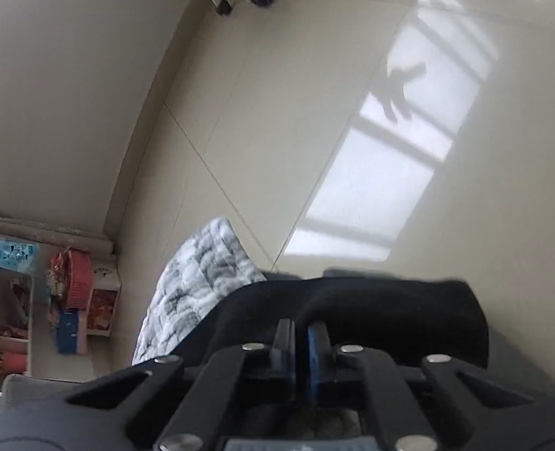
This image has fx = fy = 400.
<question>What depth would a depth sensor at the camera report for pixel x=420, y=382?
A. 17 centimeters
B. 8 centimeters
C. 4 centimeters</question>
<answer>B</answer>
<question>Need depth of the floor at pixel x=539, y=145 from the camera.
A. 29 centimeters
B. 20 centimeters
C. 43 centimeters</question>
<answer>C</answer>
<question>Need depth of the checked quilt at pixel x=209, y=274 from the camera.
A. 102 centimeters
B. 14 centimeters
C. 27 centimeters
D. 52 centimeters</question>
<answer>C</answer>
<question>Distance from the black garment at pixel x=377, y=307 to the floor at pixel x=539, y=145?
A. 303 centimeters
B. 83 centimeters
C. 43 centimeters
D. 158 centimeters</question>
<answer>C</answer>
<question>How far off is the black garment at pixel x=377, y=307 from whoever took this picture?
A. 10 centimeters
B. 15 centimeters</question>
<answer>B</answer>
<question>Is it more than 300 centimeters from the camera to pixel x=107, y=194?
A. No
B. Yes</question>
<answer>A</answer>
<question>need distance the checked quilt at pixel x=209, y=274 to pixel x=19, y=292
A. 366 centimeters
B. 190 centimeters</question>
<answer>B</answer>
